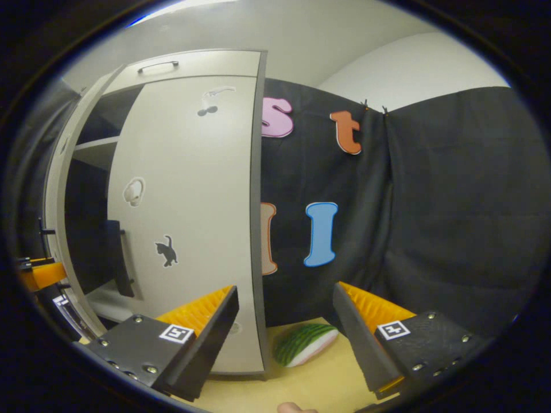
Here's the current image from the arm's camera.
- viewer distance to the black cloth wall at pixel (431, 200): 64.5 cm
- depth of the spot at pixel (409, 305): 63.7 cm
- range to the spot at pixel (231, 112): 29.0 cm
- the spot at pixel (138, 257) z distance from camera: 23.1 cm
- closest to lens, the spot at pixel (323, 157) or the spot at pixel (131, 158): the spot at pixel (131, 158)
